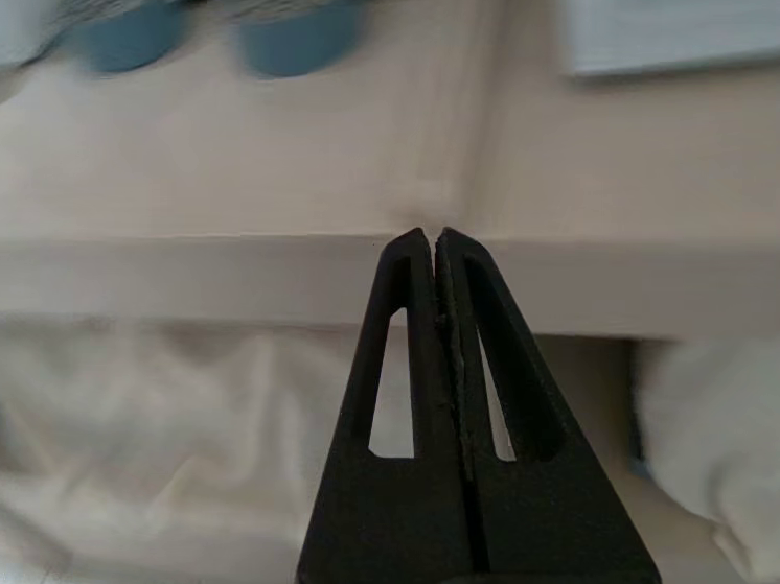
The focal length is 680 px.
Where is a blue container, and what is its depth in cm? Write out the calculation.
Position in the image: (125, 19)
Edge pixels: (68, 42), (178, 1)
Span in the image = sqrt((178 - 68)^2 + (42 - 1)^2) = 117 px
Actual span: about 10.8 cm
Depth = focal length * actual span / span in the image = 680 * 10.8 / 117 = 62.8 cm
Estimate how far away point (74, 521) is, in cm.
104.4
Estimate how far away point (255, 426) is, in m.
0.812
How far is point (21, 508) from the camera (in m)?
1.078
